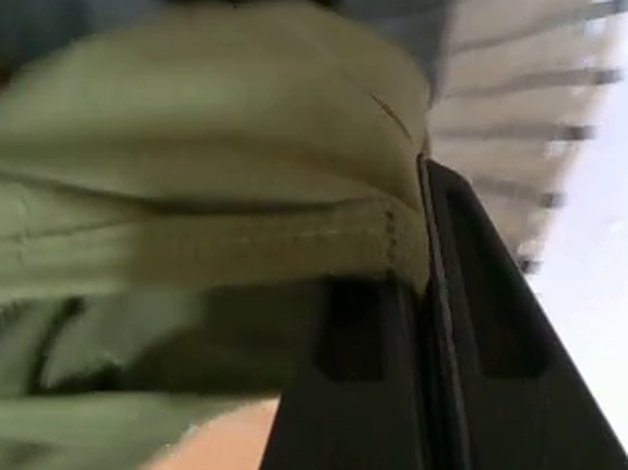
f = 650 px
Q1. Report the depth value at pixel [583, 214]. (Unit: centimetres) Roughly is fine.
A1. 69 cm.

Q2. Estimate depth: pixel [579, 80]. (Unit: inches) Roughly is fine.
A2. 12 in.

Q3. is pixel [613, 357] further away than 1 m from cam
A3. No.

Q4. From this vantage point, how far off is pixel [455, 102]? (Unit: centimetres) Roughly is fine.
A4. 39 cm.

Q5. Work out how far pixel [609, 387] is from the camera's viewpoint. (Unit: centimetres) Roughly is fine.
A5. 60 cm.

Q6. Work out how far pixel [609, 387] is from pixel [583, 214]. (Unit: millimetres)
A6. 189 mm.

